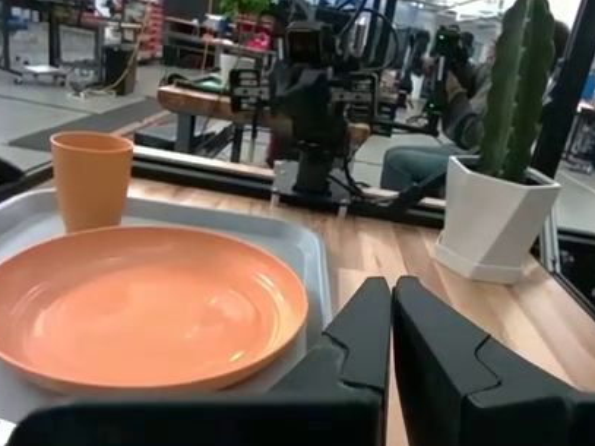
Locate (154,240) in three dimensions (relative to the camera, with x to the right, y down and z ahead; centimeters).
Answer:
(-14.4, 1.8, 50.5)

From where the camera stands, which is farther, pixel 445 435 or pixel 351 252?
pixel 351 252

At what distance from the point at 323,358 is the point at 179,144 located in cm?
193.2

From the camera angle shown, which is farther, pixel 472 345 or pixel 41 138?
pixel 41 138

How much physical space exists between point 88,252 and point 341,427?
1.579 feet

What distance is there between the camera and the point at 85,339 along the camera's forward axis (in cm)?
38.0

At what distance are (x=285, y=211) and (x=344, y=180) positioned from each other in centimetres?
11.1

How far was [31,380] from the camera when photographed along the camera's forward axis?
1.024 feet

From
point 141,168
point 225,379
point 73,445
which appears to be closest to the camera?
point 73,445

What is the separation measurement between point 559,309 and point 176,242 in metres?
0.461

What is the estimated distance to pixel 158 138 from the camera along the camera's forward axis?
2.693 meters

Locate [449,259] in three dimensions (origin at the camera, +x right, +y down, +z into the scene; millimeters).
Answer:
(206, 49, 619)

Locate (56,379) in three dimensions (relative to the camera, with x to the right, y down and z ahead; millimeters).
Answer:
(-144, 94, 304)

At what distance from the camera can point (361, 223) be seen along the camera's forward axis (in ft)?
2.426

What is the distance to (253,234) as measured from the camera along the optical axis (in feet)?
2.060

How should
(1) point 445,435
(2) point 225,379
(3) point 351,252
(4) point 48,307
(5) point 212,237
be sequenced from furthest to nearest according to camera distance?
(3) point 351,252 → (5) point 212,237 → (4) point 48,307 → (2) point 225,379 → (1) point 445,435

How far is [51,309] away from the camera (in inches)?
16.07

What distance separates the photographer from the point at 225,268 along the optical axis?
0.494m

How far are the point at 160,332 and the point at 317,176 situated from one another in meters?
0.419

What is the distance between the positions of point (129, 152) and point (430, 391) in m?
0.512

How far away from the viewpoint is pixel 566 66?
654mm

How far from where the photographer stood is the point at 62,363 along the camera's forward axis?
0.353m

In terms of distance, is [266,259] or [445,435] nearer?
[445,435]
